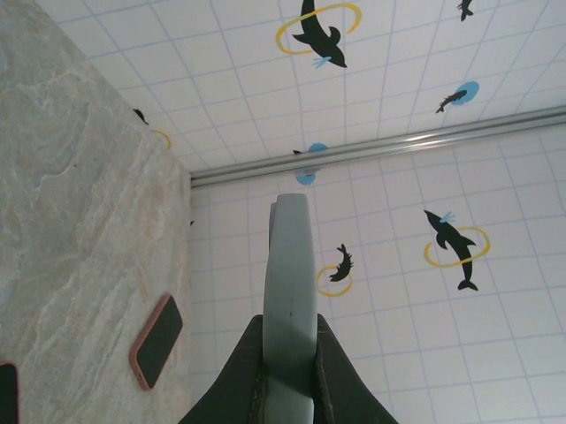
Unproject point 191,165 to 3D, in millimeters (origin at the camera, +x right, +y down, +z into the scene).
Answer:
(-217, -115, 832)

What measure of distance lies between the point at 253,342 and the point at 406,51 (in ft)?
2.018

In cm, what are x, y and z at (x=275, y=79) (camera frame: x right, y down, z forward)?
(-1.1, -23.3, 60.2)

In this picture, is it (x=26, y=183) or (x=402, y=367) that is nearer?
(x=26, y=183)

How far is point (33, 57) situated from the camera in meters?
0.389

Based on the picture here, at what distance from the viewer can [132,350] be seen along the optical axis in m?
0.481

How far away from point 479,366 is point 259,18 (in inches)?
27.92

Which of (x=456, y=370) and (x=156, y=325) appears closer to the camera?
(x=156, y=325)

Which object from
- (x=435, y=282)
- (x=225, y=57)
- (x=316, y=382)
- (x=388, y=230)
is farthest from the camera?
(x=388, y=230)

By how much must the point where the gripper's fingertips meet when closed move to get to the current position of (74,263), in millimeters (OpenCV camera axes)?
(-245, 26, 308)

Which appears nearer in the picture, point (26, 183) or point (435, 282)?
point (26, 183)

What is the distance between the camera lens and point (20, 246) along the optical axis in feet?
1.103

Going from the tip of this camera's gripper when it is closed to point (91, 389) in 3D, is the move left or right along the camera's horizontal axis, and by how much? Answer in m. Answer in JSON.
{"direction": "left", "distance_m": 0.223}

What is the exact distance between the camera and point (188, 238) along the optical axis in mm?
749

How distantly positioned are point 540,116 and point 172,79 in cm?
77.5

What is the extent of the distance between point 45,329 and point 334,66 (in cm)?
54.7

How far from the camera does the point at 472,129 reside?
30.58 inches

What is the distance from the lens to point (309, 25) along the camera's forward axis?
19.87 inches

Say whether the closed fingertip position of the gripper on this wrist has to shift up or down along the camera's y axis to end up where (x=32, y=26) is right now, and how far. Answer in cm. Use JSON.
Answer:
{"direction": "up", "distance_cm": 24.9}

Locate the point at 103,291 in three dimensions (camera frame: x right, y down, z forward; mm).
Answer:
(-231, 100, 446)

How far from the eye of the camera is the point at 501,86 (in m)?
0.676

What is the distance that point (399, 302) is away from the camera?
70.7cm

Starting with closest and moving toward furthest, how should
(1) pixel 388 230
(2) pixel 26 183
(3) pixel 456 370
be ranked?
(2) pixel 26 183, (3) pixel 456 370, (1) pixel 388 230

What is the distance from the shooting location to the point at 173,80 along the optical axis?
22.69 inches

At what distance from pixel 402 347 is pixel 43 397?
0.587 m

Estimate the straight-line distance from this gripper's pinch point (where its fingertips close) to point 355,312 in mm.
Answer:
658

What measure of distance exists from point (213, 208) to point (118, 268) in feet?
1.253
